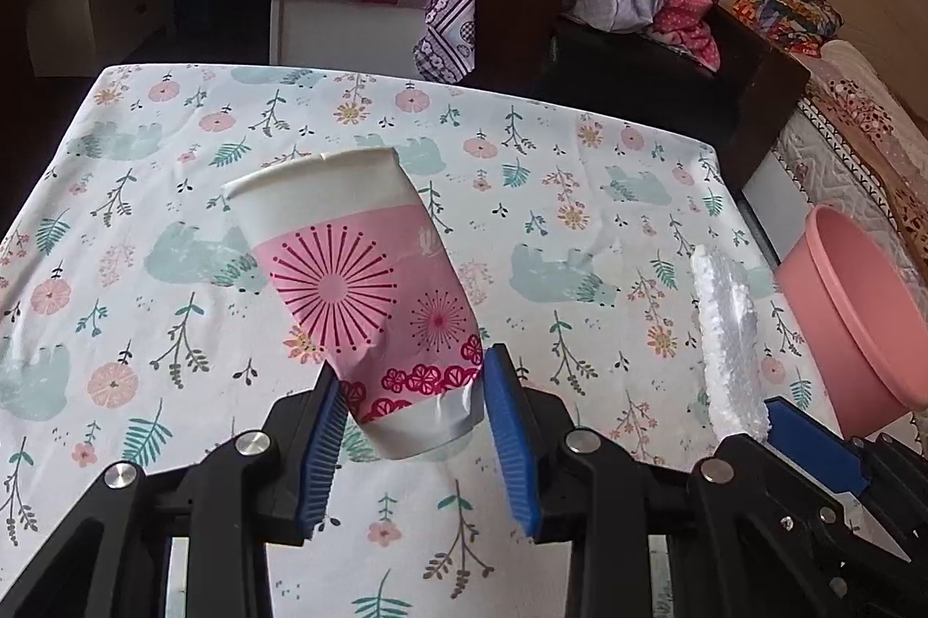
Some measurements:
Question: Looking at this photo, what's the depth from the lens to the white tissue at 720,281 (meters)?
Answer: Estimated at 0.168 meters.

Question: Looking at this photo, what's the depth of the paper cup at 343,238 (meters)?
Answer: Estimated at 0.116 meters.

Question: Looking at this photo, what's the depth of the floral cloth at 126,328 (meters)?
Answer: Estimated at 0.167 meters.

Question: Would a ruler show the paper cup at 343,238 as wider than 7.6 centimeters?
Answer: no

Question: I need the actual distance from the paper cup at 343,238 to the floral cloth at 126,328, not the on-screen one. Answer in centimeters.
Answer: ~12.7 centimeters

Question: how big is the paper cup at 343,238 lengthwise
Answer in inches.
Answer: close to 3.3 inches

